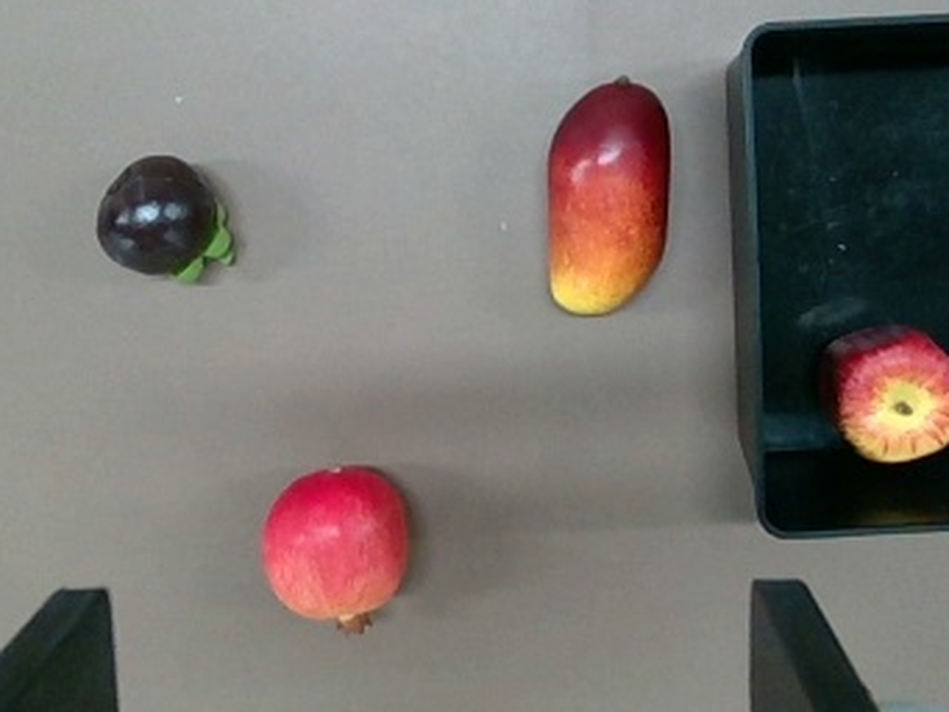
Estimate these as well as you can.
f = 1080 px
Which way would a fan aimed from the dark-red-and-yellow elongated fruit located at (610, 198) at the dark purple fruit located at (160, 215) push the air, right or left as seen by the camera?
A: left
B: right
Answer: A
If a robot asked for the rightmost of the dark-red-and-yellow elongated fruit located at (610, 198) and the red streaked apple located at (889, 393) picked the dark-red-and-yellow elongated fruit located at (610, 198), did it make a mistake?
A: no
B: yes
Answer: B
To slide the red streaked apple located at (889, 393) toward the dark purple fruit located at (160, 215), which way should I push it, left or right, from the camera's view?
A: left
B: right
Answer: A
